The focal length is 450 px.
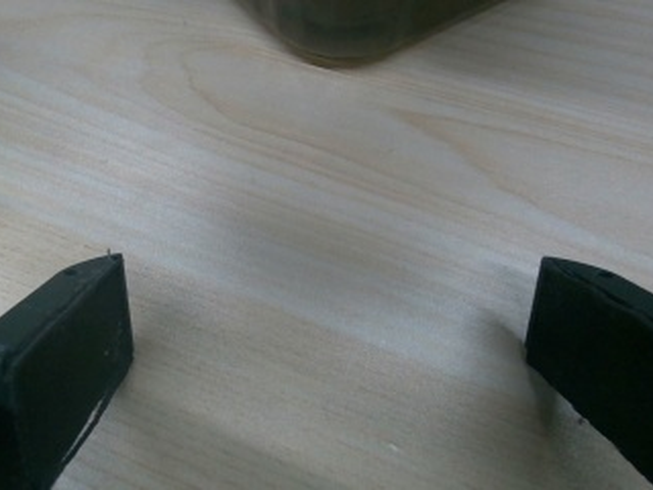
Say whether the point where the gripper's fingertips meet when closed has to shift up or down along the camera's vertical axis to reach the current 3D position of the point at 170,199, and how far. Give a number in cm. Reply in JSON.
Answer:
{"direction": "up", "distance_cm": 1.9}

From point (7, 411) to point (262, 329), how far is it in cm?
5.6

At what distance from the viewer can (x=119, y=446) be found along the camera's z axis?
87 millimetres

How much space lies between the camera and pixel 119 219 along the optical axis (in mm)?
111

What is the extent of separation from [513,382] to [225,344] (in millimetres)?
63

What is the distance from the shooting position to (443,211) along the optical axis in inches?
4.68

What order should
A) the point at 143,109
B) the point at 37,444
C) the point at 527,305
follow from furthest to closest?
the point at 143,109 > the point at 527,305 > the point at 37,444

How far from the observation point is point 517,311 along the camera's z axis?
10.7cm

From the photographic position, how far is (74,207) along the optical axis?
0.112 m

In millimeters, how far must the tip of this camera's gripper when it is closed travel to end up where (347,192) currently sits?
22

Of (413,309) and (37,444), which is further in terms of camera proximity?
(413,309)

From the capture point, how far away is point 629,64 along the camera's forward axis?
0.149m

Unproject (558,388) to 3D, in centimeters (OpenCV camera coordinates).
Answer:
(4.3, 2.7, 8.6)

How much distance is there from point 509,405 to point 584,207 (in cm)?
5.8

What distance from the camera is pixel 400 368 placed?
3.90 inches

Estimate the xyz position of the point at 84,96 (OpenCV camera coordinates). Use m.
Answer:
(-0.074, -0.046, 0.130)

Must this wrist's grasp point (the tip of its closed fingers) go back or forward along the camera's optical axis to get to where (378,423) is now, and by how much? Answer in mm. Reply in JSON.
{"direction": "back", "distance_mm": 19}

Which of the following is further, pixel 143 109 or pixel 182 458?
pixel 143 109

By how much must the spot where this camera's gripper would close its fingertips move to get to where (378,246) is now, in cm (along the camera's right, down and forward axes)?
(1.4, -0.6, 0.0)

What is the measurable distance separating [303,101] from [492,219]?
0.064m

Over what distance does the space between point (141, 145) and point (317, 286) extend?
0.065m

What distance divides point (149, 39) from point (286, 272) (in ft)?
0.318

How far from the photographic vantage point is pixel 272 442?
90 mm

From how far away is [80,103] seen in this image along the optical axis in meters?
0.129

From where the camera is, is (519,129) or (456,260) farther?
(519,129)

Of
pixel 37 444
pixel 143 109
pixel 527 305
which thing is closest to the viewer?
pixel 37 444

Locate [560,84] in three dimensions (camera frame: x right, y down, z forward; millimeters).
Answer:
(72, -50, 143)
